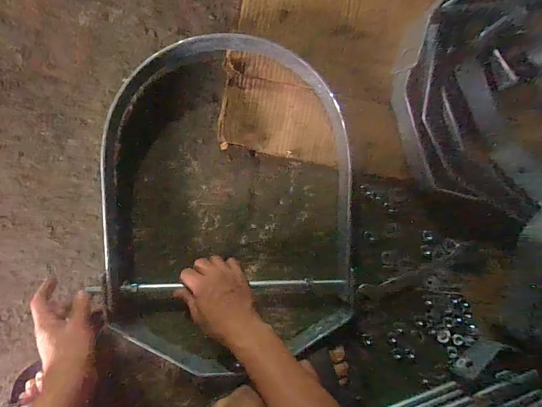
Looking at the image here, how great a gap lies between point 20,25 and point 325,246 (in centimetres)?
60.2

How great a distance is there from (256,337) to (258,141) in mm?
297

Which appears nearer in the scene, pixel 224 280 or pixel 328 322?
pixel 224 280

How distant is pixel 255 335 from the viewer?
16.70 inches

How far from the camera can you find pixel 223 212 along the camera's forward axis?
1.704 ft

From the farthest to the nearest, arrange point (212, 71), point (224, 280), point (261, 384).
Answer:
1. point (212, 71)
2. point (224, 280)
3. point (261, 384)

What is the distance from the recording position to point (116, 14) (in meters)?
0.485

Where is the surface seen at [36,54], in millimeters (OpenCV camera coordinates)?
(-373, -237, 463)

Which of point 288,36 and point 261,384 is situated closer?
point 261,384

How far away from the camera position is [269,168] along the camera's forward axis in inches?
20.69

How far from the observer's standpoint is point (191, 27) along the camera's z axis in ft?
1.657

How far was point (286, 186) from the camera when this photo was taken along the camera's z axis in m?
0.536

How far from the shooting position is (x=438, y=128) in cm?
52.7

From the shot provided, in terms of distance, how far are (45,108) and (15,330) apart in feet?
1.176

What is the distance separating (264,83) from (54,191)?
380mm

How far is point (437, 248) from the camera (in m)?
0.621

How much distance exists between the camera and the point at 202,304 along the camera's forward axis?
43.1cm

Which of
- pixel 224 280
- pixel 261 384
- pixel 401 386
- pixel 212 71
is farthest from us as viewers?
pixel 401 386

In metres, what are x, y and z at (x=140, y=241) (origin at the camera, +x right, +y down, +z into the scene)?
(-0.214, 0.062, 0.495)

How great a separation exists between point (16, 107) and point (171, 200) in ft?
0.931

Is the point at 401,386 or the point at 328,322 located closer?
the point at 328,322

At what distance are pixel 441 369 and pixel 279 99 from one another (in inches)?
21.92

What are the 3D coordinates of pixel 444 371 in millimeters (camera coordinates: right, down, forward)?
(308, 301, 602)
